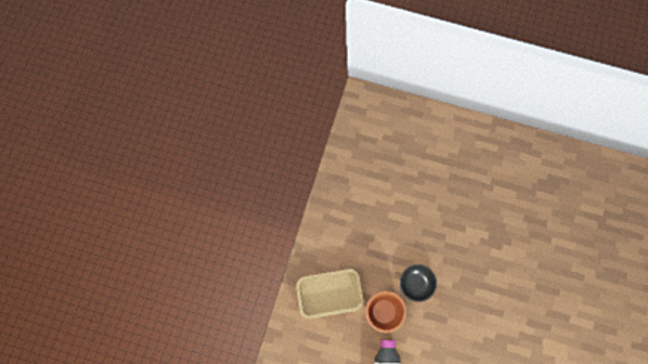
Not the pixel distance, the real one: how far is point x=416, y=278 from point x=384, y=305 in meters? About 0.087 metres.
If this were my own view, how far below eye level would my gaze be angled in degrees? About 74 deg.
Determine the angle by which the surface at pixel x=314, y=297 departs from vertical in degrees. About 90 deg.
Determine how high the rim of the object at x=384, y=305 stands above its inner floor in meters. About 0.053 metres.
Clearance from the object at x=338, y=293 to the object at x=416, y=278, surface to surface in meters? About 0.077 metres.
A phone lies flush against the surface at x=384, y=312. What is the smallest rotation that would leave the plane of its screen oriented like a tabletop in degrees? About 1 deg.
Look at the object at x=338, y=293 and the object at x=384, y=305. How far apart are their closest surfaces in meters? About 0.011 metres.
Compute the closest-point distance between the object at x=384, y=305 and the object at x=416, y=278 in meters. About 0.015 metres.
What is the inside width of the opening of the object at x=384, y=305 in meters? About 0.070 metres.
